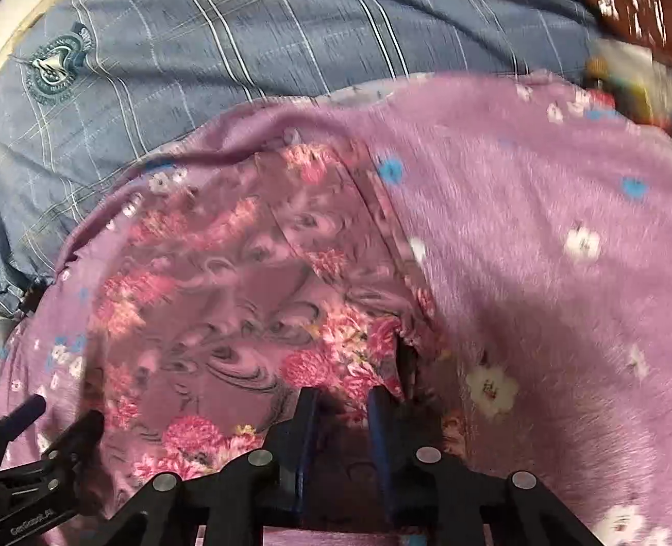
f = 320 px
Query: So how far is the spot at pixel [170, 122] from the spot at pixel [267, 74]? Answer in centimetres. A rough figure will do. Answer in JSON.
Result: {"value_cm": 12}
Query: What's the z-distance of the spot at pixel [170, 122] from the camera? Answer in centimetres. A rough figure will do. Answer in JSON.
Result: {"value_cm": 30}
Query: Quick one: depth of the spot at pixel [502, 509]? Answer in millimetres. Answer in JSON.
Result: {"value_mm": 52}
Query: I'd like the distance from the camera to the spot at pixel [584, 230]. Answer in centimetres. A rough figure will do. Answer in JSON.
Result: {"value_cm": 14}
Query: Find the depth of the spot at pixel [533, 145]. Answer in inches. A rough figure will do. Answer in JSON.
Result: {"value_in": 8}
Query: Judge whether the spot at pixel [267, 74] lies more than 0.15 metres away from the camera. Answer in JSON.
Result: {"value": true}
